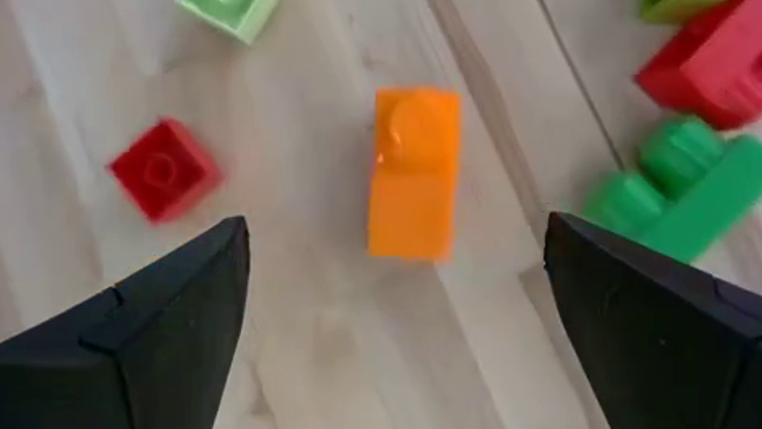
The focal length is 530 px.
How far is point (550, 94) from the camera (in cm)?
22.6
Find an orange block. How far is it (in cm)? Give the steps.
Position in the image: (413, 172)
Edges: (372, 171), (455, 176)
Apparent size = √((455 − 372)² + (176 − 171)²) = 83 px
Real size ≈ 2.9 cm
Depth = focal length × real size / apparent size = 530 × 2.9 / 83 = 18.5 cm
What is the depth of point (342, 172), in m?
0.23
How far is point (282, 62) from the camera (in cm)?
23.6
